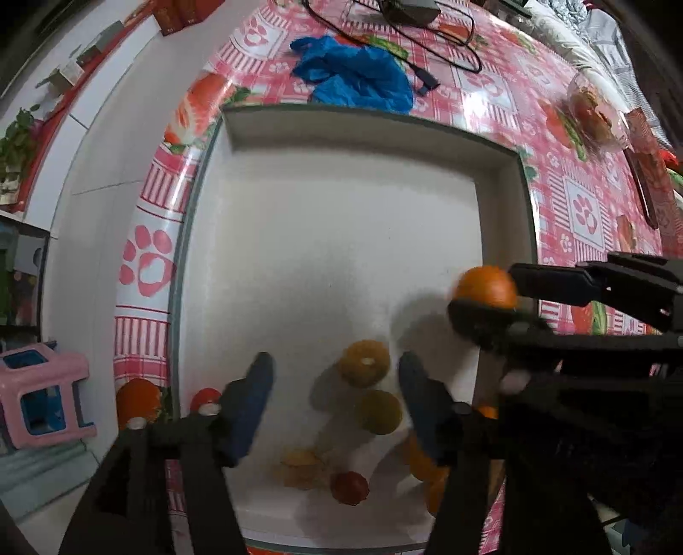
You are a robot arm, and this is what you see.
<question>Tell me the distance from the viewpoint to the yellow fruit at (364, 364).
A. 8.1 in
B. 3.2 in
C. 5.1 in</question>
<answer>C</answer>
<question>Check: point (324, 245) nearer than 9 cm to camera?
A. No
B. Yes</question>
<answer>A</answer>
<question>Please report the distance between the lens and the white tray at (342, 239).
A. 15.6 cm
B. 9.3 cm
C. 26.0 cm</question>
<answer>A</answer>
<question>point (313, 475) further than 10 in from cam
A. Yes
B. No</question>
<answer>B</answer>
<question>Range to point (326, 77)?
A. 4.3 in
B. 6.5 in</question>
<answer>B</answer>
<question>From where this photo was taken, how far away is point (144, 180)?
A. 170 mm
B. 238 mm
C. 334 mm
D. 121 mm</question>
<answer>D</answer>
